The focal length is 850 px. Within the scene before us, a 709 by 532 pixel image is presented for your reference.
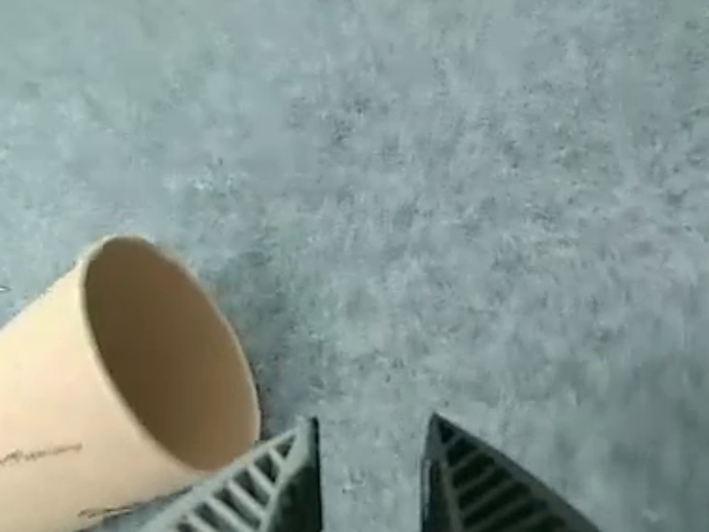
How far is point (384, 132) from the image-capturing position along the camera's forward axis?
271mm

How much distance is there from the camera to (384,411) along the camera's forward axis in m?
0.240

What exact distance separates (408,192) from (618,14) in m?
0.084

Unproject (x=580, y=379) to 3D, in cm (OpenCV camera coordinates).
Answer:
(6.1, 3.0, 22.4)

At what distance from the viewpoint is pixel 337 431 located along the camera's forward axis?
0.802 ft

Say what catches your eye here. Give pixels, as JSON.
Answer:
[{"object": "brown paper cup", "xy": [68, 405]}]

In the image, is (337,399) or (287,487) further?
(337,399)

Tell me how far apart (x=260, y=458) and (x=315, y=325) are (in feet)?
0.464

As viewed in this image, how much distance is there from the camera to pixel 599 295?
0.761 feet

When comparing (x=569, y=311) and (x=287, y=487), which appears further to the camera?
(x=569, y=311)

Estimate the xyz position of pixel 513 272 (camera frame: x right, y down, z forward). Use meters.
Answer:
(0.046, 0.002, 0.242)

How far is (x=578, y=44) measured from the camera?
0.857 ft

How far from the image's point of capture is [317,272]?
10.41 inches

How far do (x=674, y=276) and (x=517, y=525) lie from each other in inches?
5.74

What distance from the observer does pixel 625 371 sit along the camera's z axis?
22.1 cm

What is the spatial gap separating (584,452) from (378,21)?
169mm

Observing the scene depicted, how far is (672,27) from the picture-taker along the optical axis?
0.253m
